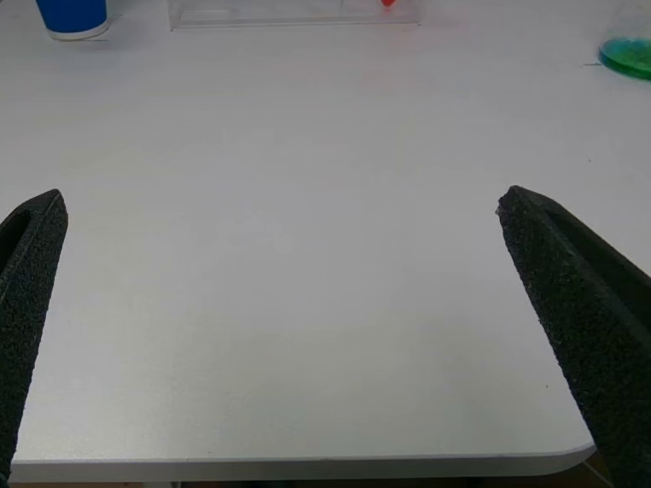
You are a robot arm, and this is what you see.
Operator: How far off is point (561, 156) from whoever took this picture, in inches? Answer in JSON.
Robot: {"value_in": 15.1}
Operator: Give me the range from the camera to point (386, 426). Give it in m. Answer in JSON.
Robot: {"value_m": 0.236}
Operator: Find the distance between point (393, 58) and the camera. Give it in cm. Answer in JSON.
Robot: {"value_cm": 48.5}
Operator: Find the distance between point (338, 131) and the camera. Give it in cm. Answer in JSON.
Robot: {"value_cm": 39.5}
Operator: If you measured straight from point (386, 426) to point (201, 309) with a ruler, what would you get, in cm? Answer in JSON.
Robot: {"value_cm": 10.2}
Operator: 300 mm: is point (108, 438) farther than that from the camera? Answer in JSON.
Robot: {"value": false}
